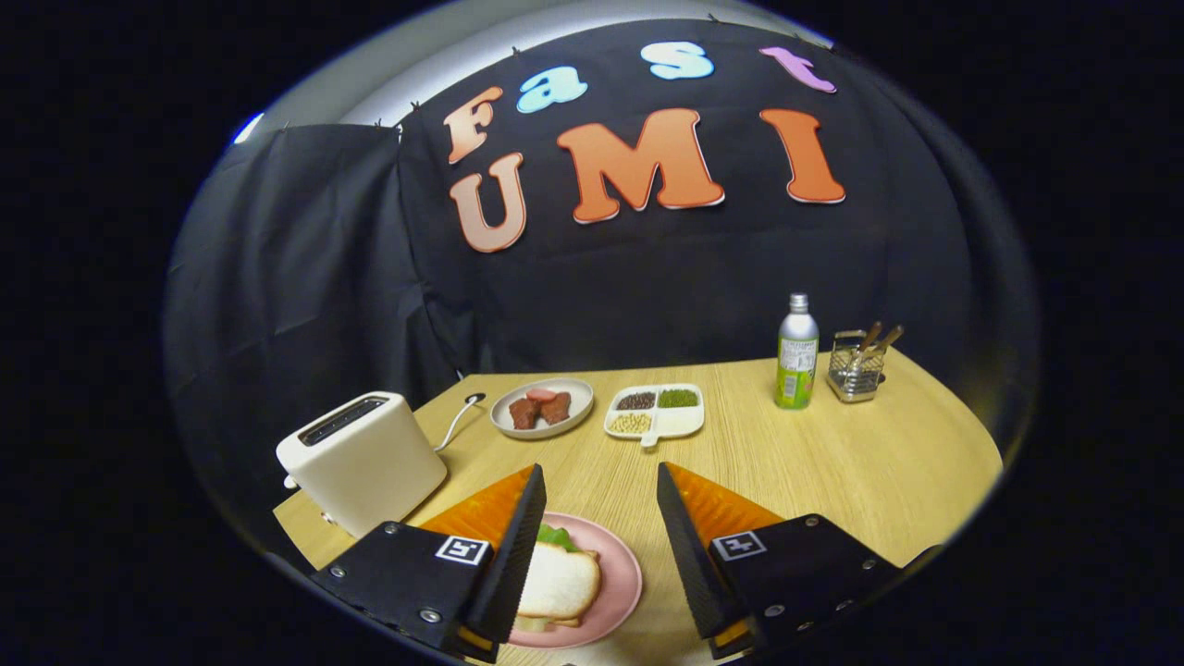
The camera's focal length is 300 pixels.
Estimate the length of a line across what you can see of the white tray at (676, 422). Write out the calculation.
Actual size ≈ 16.0 cm
Edge pixels: (604, 419), (704, 413)
Apparent size = √((704 - 604)² + (419 - 413)²) = 100 px
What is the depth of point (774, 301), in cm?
60.6
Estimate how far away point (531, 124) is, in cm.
62.3
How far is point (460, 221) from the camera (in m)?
0.88
